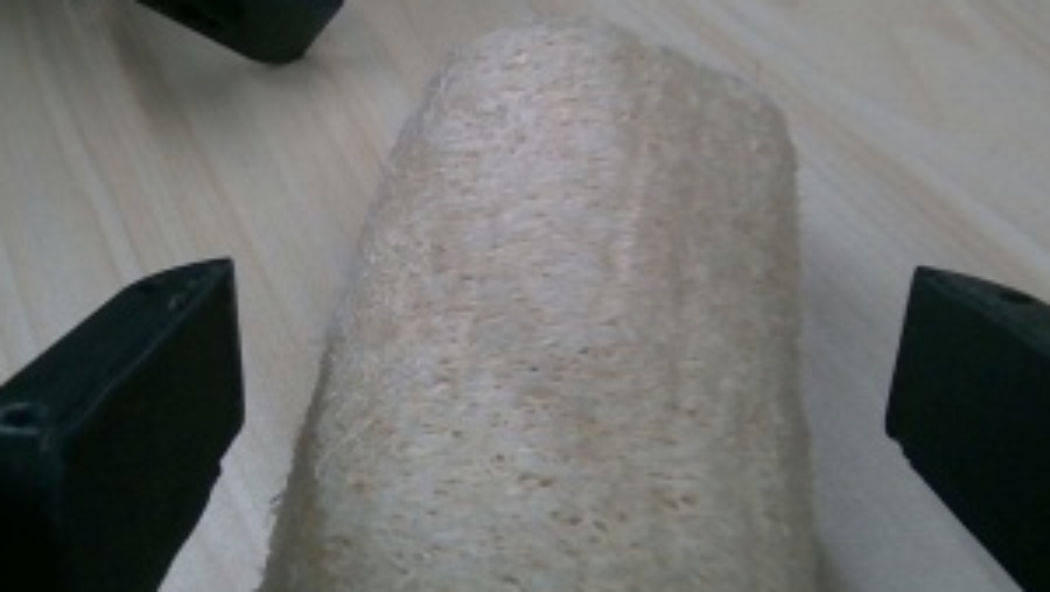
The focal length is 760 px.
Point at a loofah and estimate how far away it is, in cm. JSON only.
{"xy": [544, 506], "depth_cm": 6.9}
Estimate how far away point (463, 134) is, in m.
0.092
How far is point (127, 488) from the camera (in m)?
0.066
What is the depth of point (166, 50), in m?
0.187
